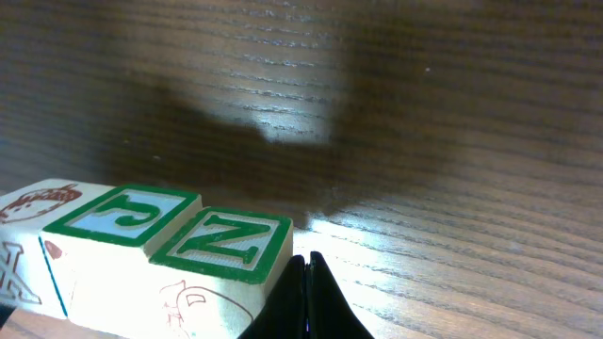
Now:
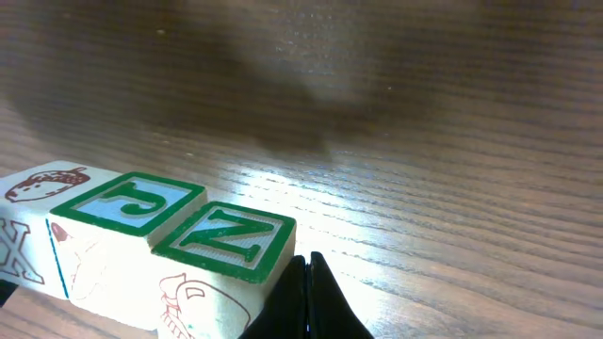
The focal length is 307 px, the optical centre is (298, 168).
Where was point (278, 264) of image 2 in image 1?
on the gripper
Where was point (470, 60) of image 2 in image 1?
[555, 26]
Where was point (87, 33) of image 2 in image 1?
out of view
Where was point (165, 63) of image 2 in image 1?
[114, 35]
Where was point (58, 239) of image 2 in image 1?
moved
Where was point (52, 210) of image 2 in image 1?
moved
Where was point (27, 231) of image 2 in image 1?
moved
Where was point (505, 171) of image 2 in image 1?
[587, 187]
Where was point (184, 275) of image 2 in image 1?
moved
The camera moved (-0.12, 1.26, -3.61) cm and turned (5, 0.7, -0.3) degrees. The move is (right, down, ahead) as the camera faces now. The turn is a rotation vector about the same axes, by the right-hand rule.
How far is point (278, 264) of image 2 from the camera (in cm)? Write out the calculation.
Match in image 1: it moves with the camera, so can't triangulate
Depth ≈ 8.3 cm
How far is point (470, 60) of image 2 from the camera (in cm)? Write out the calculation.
Match in image 1: (555, 26)
Lens distortion: small
Without the rotation = (555, 26) rotated by (-5, -0.7, 0.3) degrees = (541, 60)
Shift in x = 541 - 470 = 71 px
Pixels from centre = 541 - 298 = 243 px
Depth = (focal length * move right - pixels from centre * move ahead) / shift = (307 * (-0.12) - 243 * (-3.61)) / 71 = (-36.84 - (-877.23)) / 71 = 840.39 / 71 = 11.8 cm
